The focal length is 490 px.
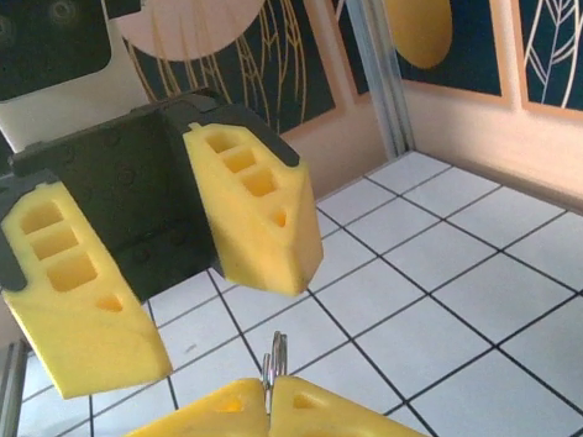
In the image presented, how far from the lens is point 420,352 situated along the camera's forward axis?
0.484 meters

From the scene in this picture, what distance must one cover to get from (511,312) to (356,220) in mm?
276

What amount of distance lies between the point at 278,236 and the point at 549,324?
42.8 centimetres

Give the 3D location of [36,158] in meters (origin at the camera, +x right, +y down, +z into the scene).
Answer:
(-0.081, -0.019, 0.149)

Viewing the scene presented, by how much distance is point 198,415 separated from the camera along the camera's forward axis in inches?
2.92

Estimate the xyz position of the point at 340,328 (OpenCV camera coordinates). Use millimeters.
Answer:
(54, 123, 547)

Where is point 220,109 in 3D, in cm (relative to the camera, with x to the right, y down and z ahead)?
(-2.4, -3.7, 16.7)

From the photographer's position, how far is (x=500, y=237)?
0.587 m

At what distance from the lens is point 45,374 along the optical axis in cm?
64.8

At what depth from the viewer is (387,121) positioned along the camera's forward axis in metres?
0.862

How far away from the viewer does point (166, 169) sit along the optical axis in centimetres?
17.6

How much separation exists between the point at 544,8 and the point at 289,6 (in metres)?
0.360

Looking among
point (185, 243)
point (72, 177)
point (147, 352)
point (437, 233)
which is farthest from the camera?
point (437, 233)

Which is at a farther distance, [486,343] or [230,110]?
[486,343]

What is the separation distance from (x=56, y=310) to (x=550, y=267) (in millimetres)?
528

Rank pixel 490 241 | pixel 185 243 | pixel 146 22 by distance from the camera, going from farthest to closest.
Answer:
pixel 146 22 → pixel 490 241 → pixel 185 243

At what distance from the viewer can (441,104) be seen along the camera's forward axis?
0.760m

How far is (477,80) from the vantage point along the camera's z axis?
2.178 ft

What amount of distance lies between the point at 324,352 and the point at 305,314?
70 mm

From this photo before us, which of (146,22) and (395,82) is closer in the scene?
(146,22)

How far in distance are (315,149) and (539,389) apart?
52.7cm

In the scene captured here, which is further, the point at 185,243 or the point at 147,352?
the point at 185,243

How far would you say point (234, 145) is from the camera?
15.8cm
